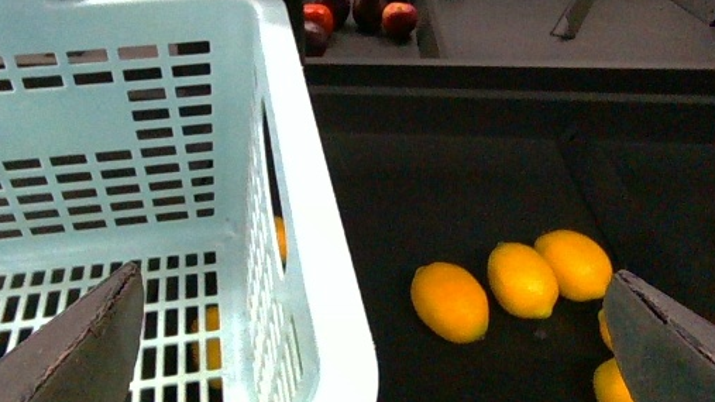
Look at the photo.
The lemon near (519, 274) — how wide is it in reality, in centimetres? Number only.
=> 6.6
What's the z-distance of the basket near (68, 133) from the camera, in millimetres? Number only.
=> 361
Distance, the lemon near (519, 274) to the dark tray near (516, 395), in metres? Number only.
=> 0.118
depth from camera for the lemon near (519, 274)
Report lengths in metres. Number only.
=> 0.567
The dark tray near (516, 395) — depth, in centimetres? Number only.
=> 50.6
